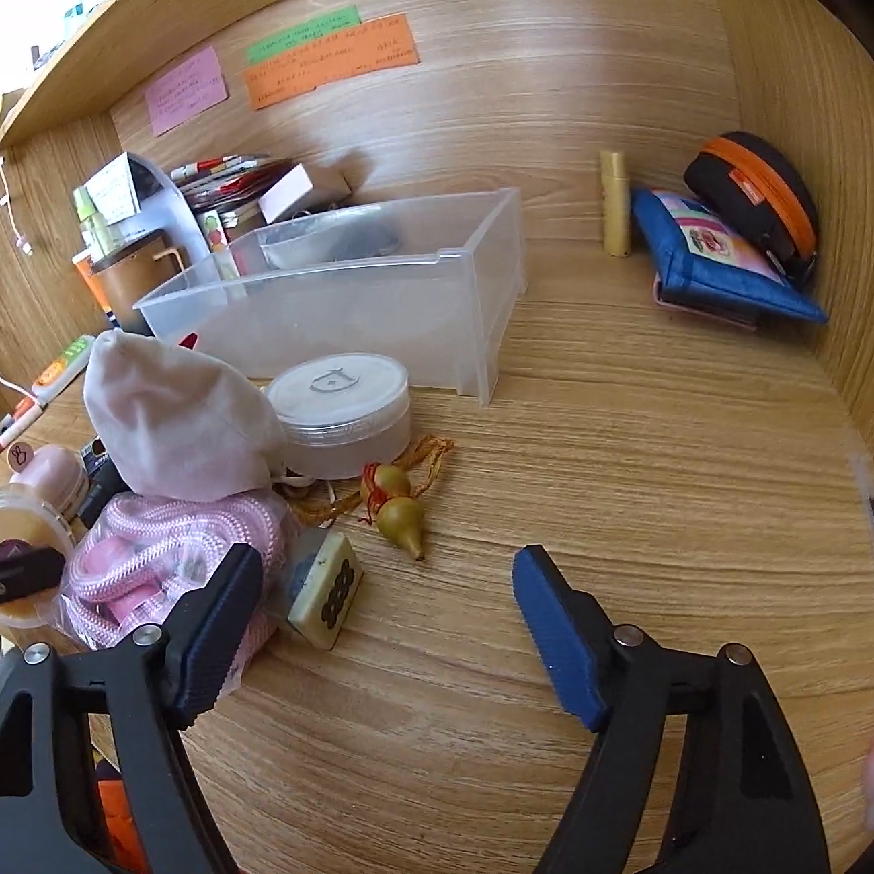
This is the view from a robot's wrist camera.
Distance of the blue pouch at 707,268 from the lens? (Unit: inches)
Around 6.7 inches.
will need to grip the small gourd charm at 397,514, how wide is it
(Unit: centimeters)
The small gourd charm at 397,514: about 1.7 centimeters.
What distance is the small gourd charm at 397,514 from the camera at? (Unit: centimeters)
About 14.2 centimeters.
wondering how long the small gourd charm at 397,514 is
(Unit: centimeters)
4.0 centimeters.
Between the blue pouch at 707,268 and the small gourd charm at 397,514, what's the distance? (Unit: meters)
Estimated: 0.223 meters.
